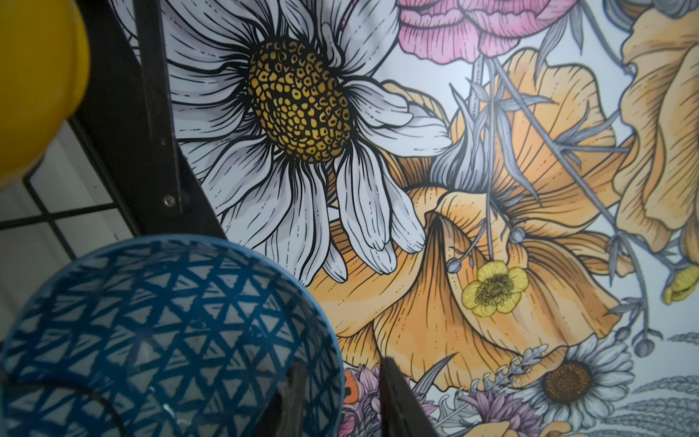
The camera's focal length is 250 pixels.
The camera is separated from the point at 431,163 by 22.3 cm.
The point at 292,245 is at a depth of 24.6 cm.
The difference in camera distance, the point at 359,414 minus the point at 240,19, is 9.4 cm.
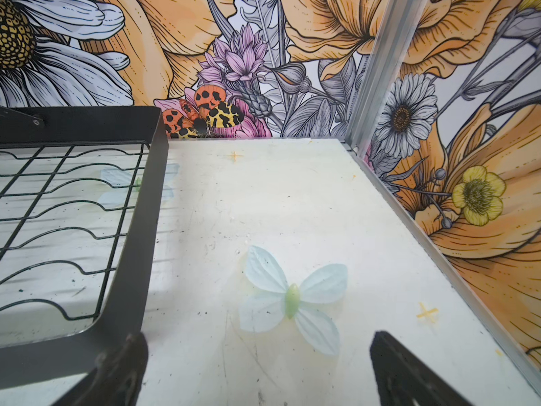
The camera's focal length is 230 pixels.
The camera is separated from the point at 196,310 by 18.6 cm.
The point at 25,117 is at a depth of 27.0 cm.
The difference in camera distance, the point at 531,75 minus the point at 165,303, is 5.1 cm.
